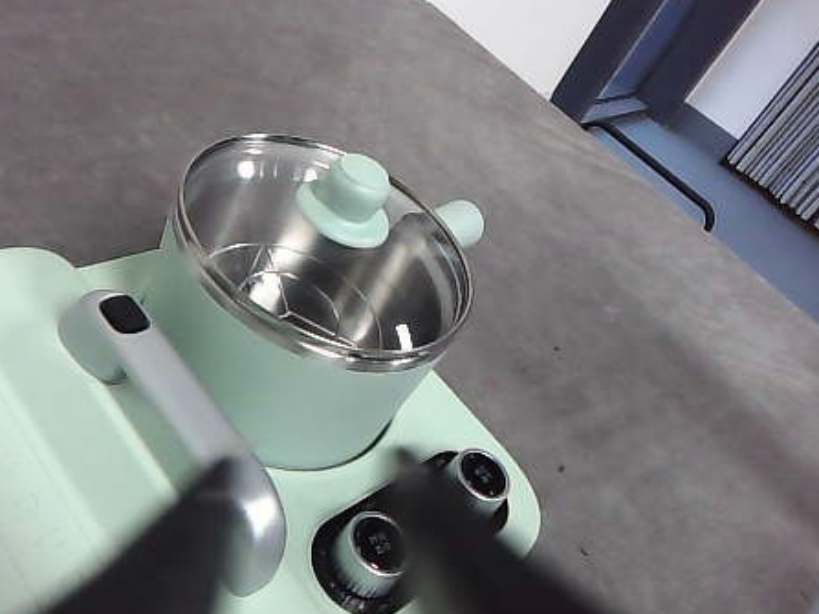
The lid sits 42cm from the camera.
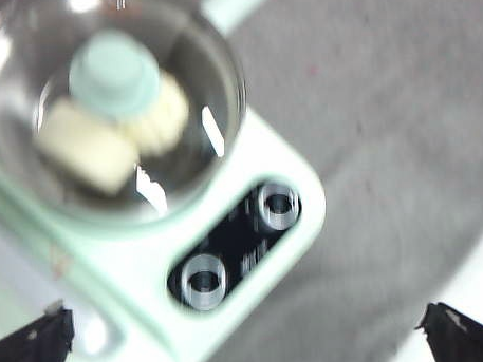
The lid at <108, 94> sits 25cm from the camera.
